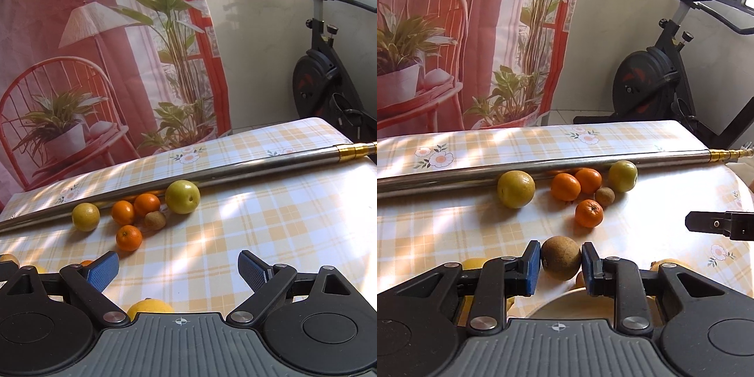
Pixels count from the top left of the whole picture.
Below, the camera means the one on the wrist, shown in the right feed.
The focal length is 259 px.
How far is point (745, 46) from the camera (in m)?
0.859
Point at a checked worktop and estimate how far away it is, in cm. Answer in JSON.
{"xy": [392, 229], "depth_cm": 26.3}
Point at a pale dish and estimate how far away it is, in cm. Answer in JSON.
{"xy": [564, 305], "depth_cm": 22.6}
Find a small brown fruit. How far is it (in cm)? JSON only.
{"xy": [561, 258], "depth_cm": 13.8}
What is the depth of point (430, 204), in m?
0.302
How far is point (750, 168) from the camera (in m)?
0.588
